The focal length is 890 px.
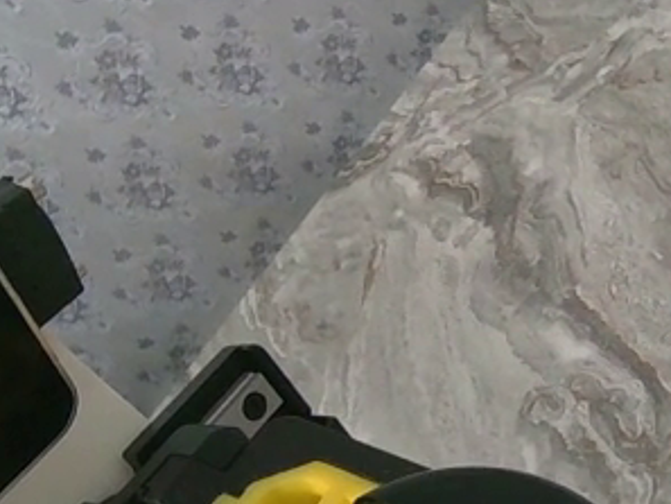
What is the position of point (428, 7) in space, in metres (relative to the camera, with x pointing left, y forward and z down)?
(-0.079, 0.750, -0.206)

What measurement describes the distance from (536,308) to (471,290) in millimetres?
56

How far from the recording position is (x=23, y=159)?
2.219ft

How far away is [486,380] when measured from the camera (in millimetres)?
496

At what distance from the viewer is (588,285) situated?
475 millimetres

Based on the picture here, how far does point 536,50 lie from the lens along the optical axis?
610 millimetres

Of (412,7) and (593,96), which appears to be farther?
(412,7)

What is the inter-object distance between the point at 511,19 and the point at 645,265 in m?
0.27

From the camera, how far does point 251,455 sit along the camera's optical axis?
0.15 metres

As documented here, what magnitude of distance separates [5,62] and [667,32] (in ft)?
1.46

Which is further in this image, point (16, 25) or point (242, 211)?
point (242, 211)

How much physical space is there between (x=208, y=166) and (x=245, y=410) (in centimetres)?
56.7

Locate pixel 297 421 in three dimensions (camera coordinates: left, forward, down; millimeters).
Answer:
(6, 153, 29)

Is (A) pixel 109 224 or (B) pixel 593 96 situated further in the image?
(A) pixel 109 224

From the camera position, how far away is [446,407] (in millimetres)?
509

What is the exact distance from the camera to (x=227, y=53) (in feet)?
2.30

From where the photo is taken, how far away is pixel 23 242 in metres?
0.14

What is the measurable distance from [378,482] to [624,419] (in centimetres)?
31.6

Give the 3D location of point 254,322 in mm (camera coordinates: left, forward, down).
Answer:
(61, 697, 54)

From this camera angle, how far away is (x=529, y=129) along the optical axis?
57.2 cm

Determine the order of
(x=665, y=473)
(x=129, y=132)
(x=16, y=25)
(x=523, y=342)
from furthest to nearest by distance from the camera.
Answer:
(x=129, y=132) → (x=16, y=25) → (x=523, y=342) → (x=665, y=473)

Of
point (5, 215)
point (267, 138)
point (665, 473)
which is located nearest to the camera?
point (5, 215)

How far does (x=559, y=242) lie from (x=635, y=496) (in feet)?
0.54
